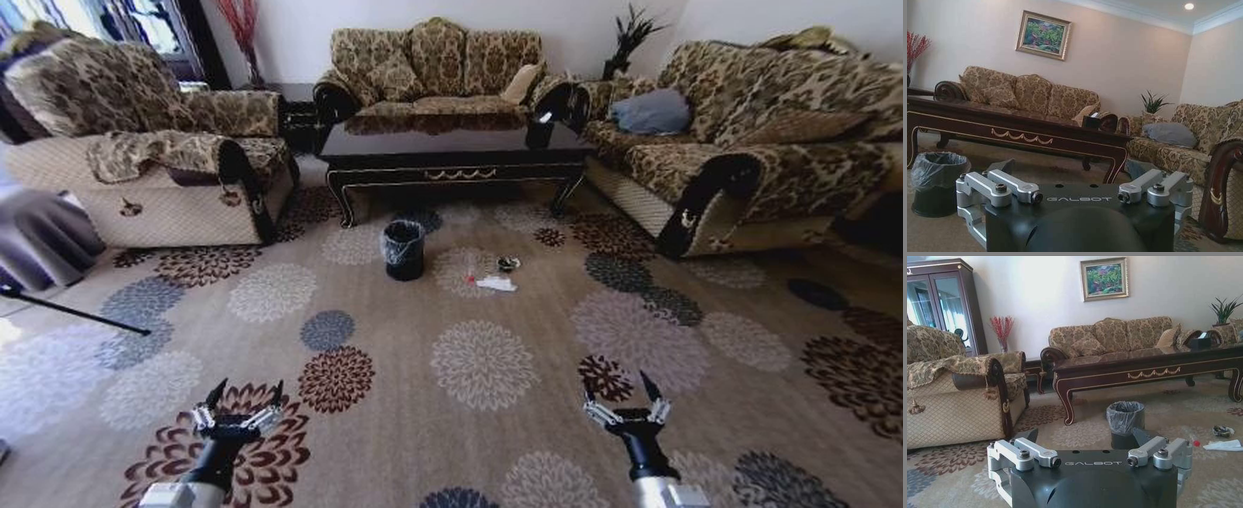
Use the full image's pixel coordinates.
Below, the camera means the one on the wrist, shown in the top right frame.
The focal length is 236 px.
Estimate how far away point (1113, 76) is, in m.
3.977
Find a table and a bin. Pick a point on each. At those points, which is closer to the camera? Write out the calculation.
Table: pixel (1008, 127), depth ≈ 171.9 cm
Bin: pixel (936, 181), depth ≈ 110.6 cm
Comparison: 110.6 < 171.9
Closer: bin
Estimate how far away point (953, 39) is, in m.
3.585
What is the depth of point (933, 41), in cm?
354.6
